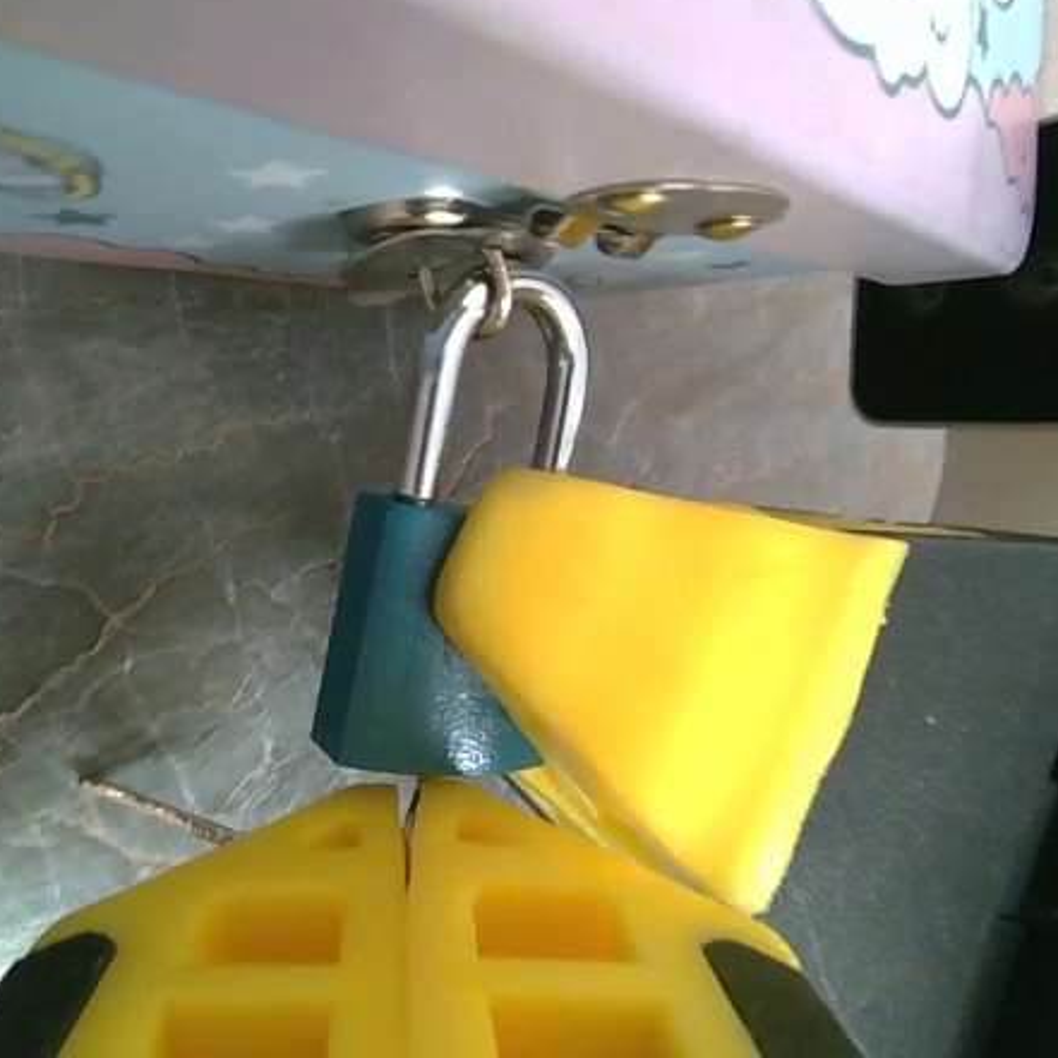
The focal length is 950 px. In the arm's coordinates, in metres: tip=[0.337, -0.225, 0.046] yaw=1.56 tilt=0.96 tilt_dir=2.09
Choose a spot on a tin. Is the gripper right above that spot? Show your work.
Tin: at (238, 75)
Going straight down, the gripper lands at: (189, 764)
Gap right in the image ≈ -0.039 m (measured in the arm's xy plane; from this camera angle, the point appears right of the landing spot)
Gap up in the image ≈ 0.057 m
Image right, in the arm's axes = (cos(yaw), sin(yaw)) = (cos(1.56), sin(1.56)) = (0.011, 1.000)
Image up, in the arm's axes = (-sin(yaw), cos(yaw)) = (-1.000, 0.011)
Move = gap right × image right + gap up × image up = -0.039 × (0.011, 1.000) + 0.057 × (-1.000, 0.011) = (-0.057, -0.038) m
Target = tip + move = (0.337, -0.225) + (-0.057, -0.038) = (0.280, -0.263) m
Length of the move = √((-0.057)² + (-0.038)²) = 0.069 m
Lined up (within 0.02 m)? 0.069 ≥ 0.02, so no
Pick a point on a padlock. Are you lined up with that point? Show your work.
Padlock: at (401, 656)
Going straight down, the gripper lands at: (189, 764)
Gap right in the image ≈ -0.006 m (measured in the arm's xy plane; from this camera angle, the point appears right of the landing spot)
Gap up in the image ≈ 0.019 m
Image right, in the arm's axes = (cos(yaw), sin(yaw)) = (cos(1.56), sin(1.56)) = (0.011, 1.000)
Image up, in the arm's axes = (-sin(yaw), cos(yaw)) = (-1.000, 0.011)
Move = gap right × image right + gap up × image up = -0.006 × (0.011, 1.000) + 0.019 × (-1.000, 0.011) = (-0.019, -0.006) m
Target = tip + move = (0.337, -0.225) + (-0.019, -0.006) = (0.318, -0.231) m
Length of the move = √((-0.019)² + (-0.006)²) = 0.01992 m
Lined up (within 0.02 m)? 0.01992 < 0.02, so yes
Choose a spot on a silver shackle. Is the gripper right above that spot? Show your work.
Silver shackle: at (497, 385)
Going straight down, the gripper lands at: (189, 764)
Gap right in the image ≈ 0.064 m
Gap up in the image ≈ 0.049 m
Image right, in the arm's axes = (cos(yaw), sin(yaw)) = (cos(1.56), sin(1.56)) = (0.011, 1.000)
Image up, in the arm's axes = (-sin(yaw), cos(yaw)) = (-1.000, 0.011)
Move = gap right × image right + gap up × image up = 0.064 × (0.011, 1.000) + 0.049 × (-1.000, 0.011) = (-0.048, 0.065) m
Target = tip + move = (0.337, -0.225) + (-0.048, 0.065) = (0.289, -0.160) m
Length of the move = √((-0.048)² + 0.065²) = 0.081 m
Lined up (within 0.02 m)? 0.081 ≥ 0.02, so no
